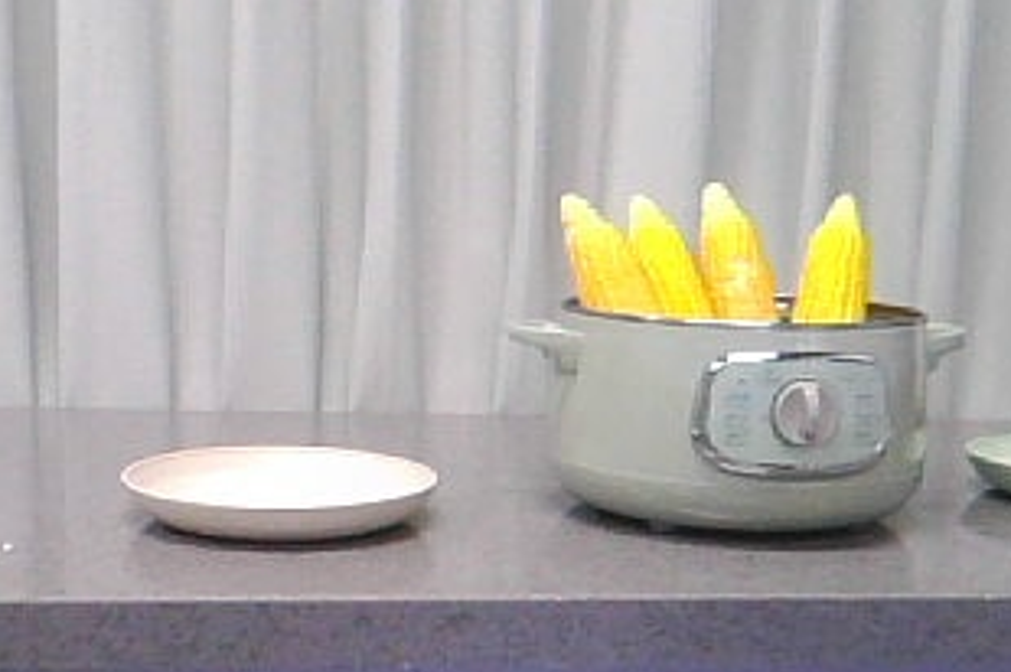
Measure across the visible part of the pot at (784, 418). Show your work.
Actual size ≈ 21.6 cm
Opposite edges: (560, 414), (922, 421)
Apparent size = √((922 − 560)² + (421 − 414)²) = 362 px
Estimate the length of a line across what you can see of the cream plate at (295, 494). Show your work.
Actual size ≈ 17.2 cm
Opposite edges: (135, 494), (428, 494)
Apparent size = 428 − 135 = 293 px
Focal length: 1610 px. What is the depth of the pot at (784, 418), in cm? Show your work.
Depth = focal length × actual size ÷ apparent size = 1610 × 21.6 ÷ 362 = 96.1 cm
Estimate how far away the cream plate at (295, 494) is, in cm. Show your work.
Depth = focal length × actual size ÷ apparent size = 1610 × 17.2 ÷ 293 = 94.5 cm
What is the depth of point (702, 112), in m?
1.390
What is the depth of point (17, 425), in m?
1.299
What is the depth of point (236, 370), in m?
1.411
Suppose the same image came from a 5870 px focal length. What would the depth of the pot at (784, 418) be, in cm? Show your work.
Depth = focal length × actual size ÷ apparent size = 5870 × 21.6 ÷ 362 = 350.3 cm
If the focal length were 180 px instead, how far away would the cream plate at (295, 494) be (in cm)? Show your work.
Depth = focal length × actual size ÷ apparent size = 180 × 17.2 ÷ 293 = 10.6 cm
